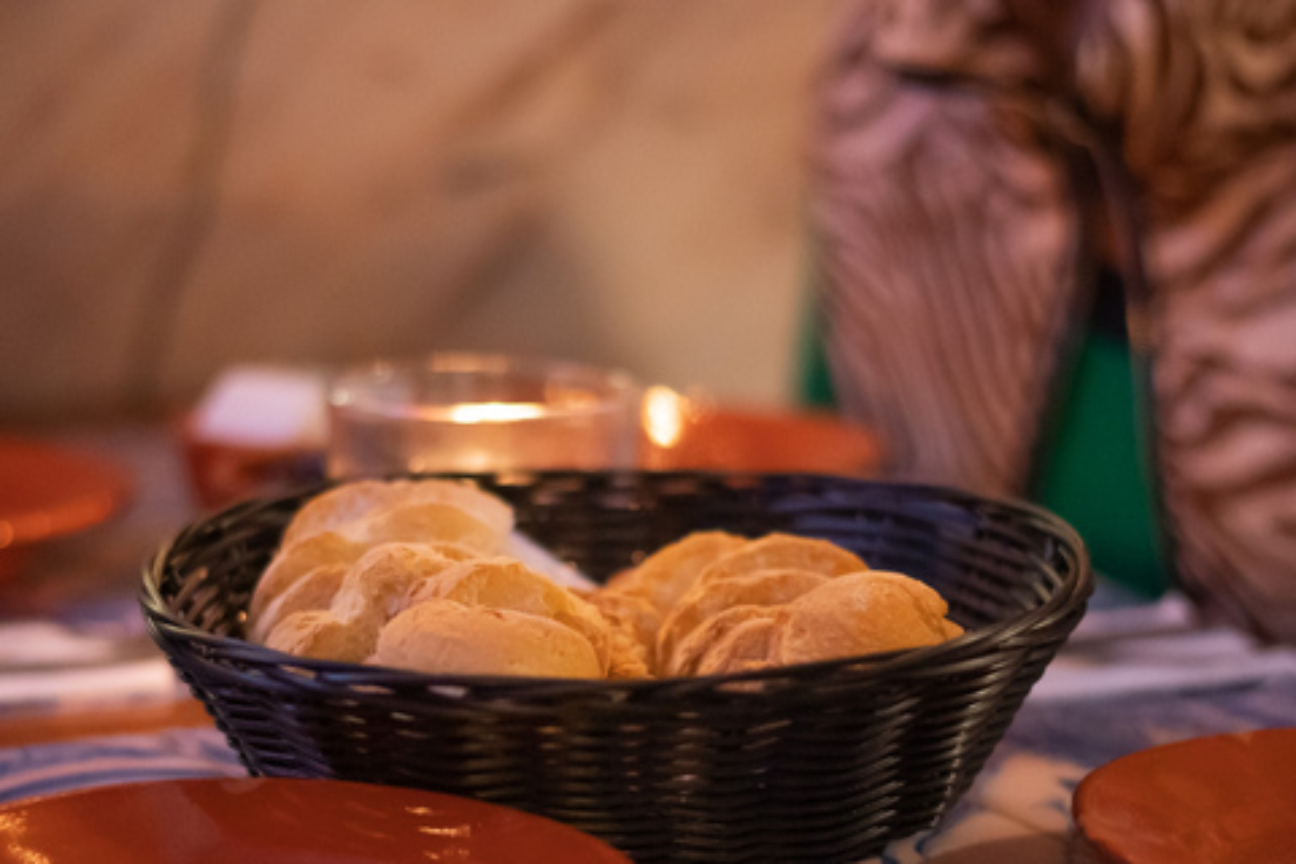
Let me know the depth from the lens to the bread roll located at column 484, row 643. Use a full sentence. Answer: The bread roll located at column 484, row 643 appears at a camera distance of 491 millimetres.
